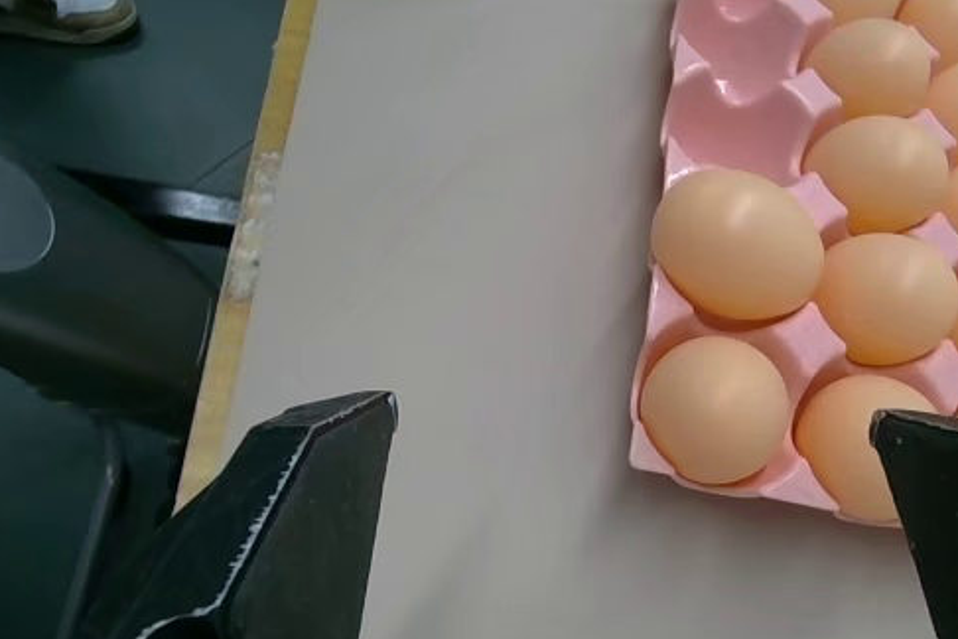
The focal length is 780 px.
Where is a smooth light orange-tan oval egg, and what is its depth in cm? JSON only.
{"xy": [884, 164], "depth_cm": 23.6}
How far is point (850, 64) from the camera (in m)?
0.261
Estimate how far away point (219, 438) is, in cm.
20.0
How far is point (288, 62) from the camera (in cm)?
25.4
